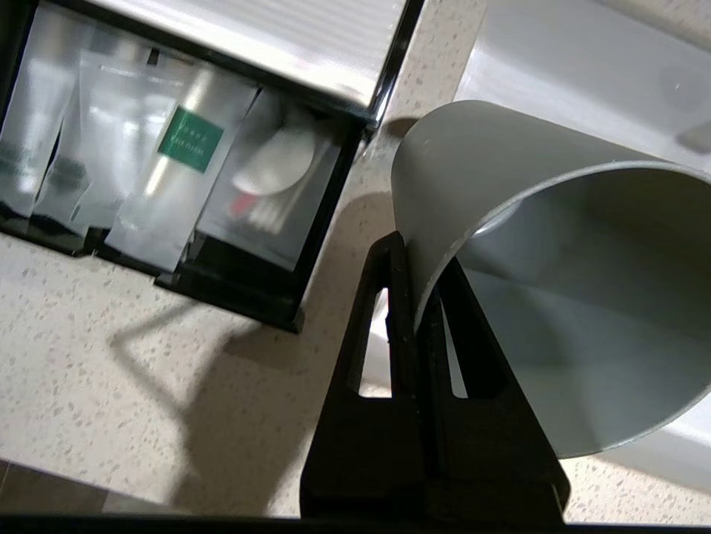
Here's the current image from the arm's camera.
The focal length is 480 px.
In terms of distance to the camera, between the green label seen at 189,139 and the tilted cup seen at 598,297 the larger belongs to the green label.
A string stretched from the tilted cup seen at 598,297 to the green label seen at 189,139 would measure 8.9 inches.
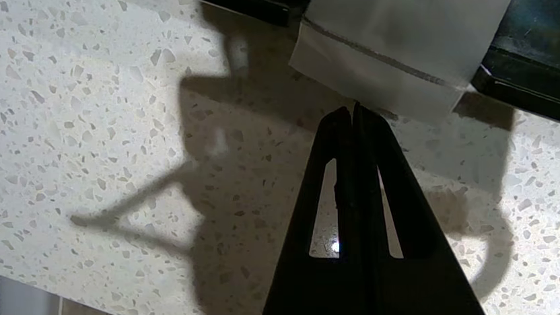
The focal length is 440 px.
A string stretched from point 5,5 to point 111,61 would measure 1.7 inches.
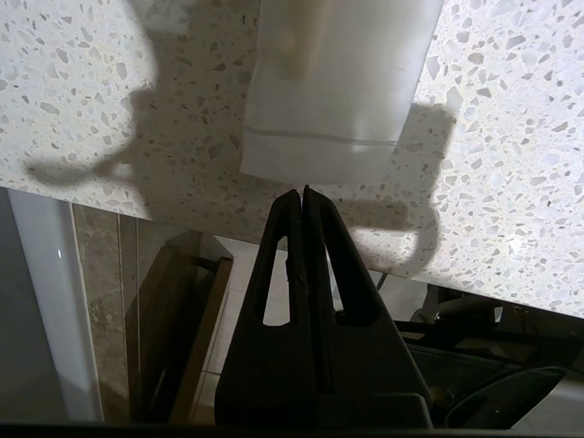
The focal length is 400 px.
A string stretched from point 59,309 to point 561,387 would measure 25.5 inches.
